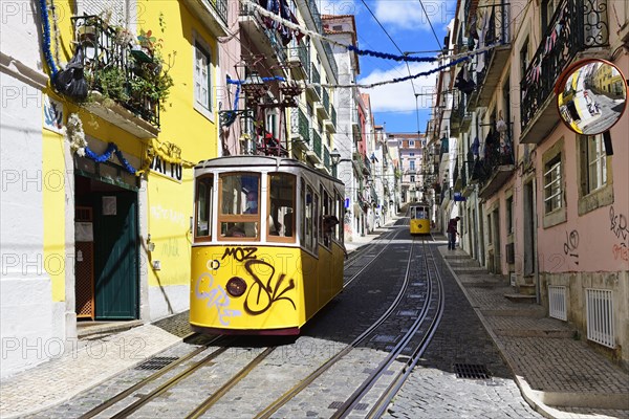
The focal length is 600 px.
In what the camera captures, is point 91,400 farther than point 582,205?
No

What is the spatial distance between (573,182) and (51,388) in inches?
309

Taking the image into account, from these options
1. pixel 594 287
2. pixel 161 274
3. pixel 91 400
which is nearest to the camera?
pixel 91 400

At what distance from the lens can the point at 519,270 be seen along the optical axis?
14820 millimetres

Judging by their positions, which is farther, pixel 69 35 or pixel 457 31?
pixel 457 31

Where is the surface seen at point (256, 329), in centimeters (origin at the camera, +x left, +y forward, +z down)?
(80, 820, 165)

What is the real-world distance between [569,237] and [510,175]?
6.66 meters

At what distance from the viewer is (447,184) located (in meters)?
43.9

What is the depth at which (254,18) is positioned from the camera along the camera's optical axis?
56.3 ft

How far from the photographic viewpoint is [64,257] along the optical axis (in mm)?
8070

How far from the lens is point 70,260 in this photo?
8.20 metres

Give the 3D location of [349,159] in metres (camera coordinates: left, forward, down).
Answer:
(-2.48, 42.19, -3.52)

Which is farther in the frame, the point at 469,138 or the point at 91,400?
the point at 469,138

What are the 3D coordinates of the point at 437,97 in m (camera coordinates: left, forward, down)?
(-10.80, 52.31, -9.79)

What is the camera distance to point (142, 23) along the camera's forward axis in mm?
11039

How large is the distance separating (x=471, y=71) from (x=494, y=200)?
537 cm

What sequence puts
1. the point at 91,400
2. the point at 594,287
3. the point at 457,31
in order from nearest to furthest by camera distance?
the point at 91,400
the point at 594,287
the point at 457,31

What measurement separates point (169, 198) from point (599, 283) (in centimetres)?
783

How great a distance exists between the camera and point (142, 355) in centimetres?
784

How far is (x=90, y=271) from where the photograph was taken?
1033cm

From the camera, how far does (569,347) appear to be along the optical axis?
820 centimetres

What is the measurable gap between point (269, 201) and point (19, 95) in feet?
11.2

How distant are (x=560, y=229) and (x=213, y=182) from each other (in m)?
5.98
